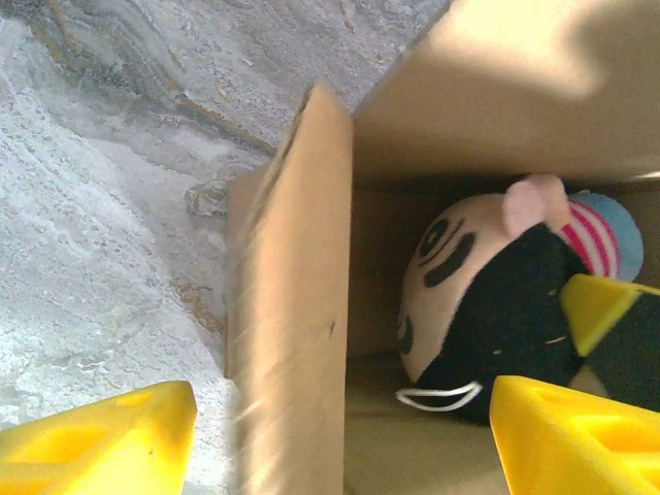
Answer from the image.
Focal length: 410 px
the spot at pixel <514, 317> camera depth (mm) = 171
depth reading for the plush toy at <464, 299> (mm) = 174
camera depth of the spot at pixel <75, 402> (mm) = 234
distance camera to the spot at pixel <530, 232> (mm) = 178
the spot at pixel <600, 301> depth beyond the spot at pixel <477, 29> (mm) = 81
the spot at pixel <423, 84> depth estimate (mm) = 111
